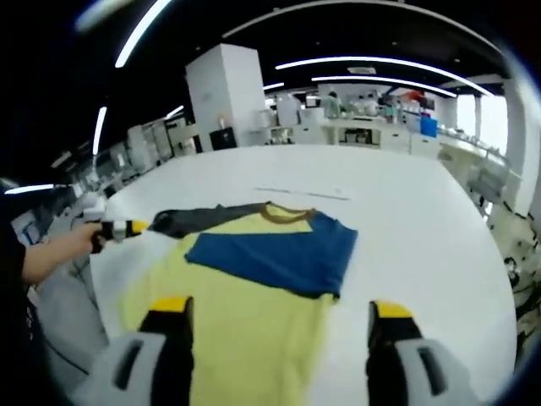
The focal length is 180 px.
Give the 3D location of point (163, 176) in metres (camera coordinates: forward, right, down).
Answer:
(1.028, -0.791, -0.287)

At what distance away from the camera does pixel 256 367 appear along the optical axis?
0.15 m

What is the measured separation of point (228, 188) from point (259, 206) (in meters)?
0.21

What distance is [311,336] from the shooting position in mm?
175

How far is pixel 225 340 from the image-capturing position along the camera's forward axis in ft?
0.60

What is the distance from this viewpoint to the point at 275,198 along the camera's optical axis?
47.4cm

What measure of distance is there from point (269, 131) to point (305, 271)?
287.1 cm

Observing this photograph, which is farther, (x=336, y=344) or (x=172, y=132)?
(x=172, y=132)

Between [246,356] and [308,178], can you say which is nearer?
[246,356]

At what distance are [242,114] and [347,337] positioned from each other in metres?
3.13

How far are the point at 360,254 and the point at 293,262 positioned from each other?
11.3cm

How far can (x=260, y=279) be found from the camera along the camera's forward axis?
10.27 inches

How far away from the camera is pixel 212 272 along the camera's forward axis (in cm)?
28.6

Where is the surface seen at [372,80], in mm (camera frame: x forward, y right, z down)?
(3633, 2864, -4160)

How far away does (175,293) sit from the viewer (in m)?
0.25

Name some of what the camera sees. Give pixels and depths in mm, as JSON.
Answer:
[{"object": "white table", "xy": [406, 220], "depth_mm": 310}, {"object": "shirt", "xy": [254, 288], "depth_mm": 251}]

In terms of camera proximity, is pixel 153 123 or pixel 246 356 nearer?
pixel 246 356

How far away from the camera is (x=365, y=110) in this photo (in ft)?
12.49
